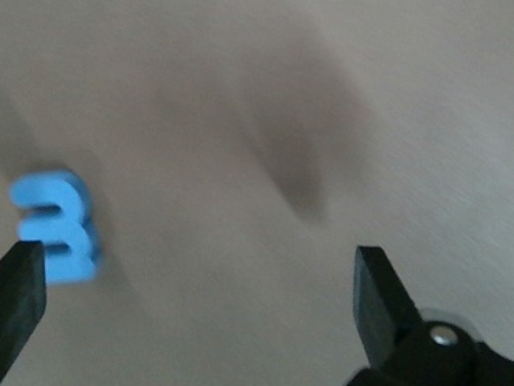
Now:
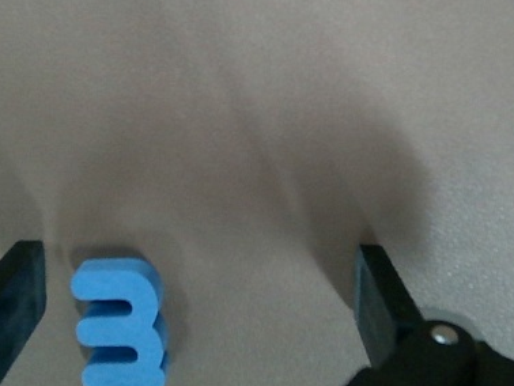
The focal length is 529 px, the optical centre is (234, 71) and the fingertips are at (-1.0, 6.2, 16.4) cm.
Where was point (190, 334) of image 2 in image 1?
[116, 231]
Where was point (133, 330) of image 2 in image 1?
[66, 230]
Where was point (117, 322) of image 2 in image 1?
[52, 224]
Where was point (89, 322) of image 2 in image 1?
[28, 224]
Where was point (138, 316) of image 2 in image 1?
[69, 218]
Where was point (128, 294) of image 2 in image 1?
[59, 201]
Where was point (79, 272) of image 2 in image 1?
[17, 183]
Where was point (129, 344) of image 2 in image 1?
[63, 240]
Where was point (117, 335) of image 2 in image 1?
[52, 233]
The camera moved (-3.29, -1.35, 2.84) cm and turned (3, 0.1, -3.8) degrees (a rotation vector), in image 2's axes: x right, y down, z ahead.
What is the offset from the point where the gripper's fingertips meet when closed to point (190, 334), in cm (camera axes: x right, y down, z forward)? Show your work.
In image 1: (116, 231)
Lens distortion: small
Corrected for the turn = (116, 231) rotated by (-3, -0.1, 3.8) degrees = (102, 253)
Parallax in x = 102 - 190 = -88 px
Pixels from centre = 102 - 234 = -132 px
Depth = (focal length × move right - pixels from centre × move ahead) / parallax = (529 × (-3.29) - (-132) × 2.84) / (-88) = (-1740.41 - (-374.88)) / (-88) = -1365.53 / (-88) = 15.5 cm
Right of the camera = (x - centre x) × depth / focal length = (190 - 234) × 15.5 / 529 = -1.3 cm
Down from the camera = (y - centre y) × depth / focal length = (334 - 71) × 15.5 / 529 = 7.7 cm
From the fingertips = (right, down, depth) - fingertips = (-1.3, 7.7, 15.5) - (-1.0, 6.2, 16.4) = (-0.3, 1.5, -0.9) cm
Between the fingers? maybe
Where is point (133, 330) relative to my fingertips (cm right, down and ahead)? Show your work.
In image 1: (66, 230)
Lens distortion: small
Corrected for the turn = (66, 230) rotated by (-3, -0.1, 3.8) degrees = (51, 249)
Parallax in x = 51 - 133 = -82 px
Pixels from centre = 51 - 234 = -183 px
Depth = (focal length × move right - pixels from centre × move ahead) / parallax = (529 × (-3.29) - (-183) × 2.84) / (-82) = (-1740.41 - (-519.72)) / (-82) = -1220.69 / (-82) = 14.9 cm
Right of the camera = (x - centre x) × depth / focal length = (133 - 234) × 14.9 / 529 = -2.8 cm
Down from the camera = (y - centre y) × depth / focal length = (330 - 71) × 14.9 / 529 = 7.3 cm
From the fingertips = (right, down, depth) - fingertips = (-2.8, 7.3, 14.9) - (-1.0, 6.2, 16.4) = (-1.8, 1.1, -1.5) cm
Between the fingers? yes
